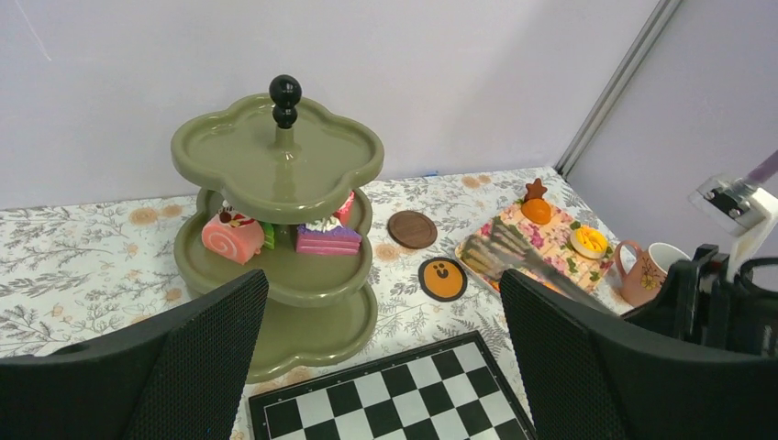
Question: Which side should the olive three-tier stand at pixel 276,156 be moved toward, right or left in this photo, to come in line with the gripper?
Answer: right

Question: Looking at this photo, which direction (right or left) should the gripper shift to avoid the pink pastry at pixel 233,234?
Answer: right

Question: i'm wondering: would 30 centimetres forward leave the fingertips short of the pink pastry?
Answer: no

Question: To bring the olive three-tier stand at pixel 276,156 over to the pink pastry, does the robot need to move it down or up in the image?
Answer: down

